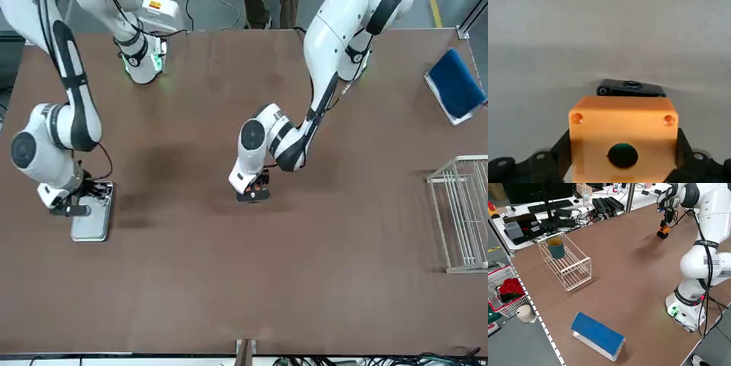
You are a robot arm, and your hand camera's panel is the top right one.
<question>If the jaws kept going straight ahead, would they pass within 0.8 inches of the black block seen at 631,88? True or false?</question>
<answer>false</answer>
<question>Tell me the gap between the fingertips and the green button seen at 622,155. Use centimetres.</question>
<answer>It's 2.7 centimetres.</answer>
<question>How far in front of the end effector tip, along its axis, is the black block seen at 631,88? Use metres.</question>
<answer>The black block seen at 631,88 is 0.032 metres ahead.</answer>
